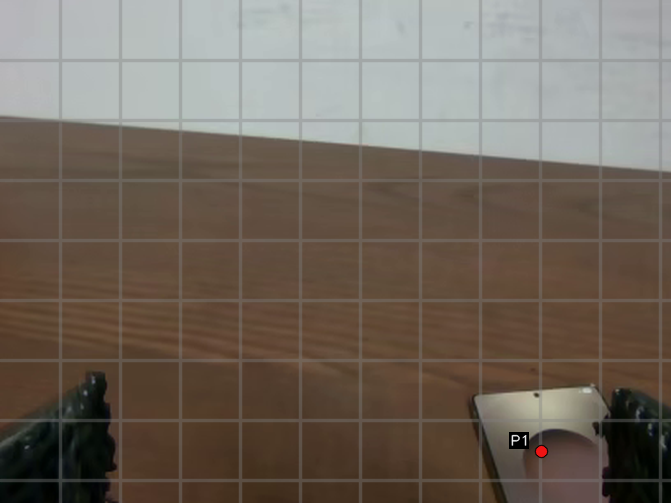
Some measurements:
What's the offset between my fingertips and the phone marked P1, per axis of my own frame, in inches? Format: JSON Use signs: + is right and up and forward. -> {"right_in": 3.5, "up_in": -6.1, "forward_in": 5.1}
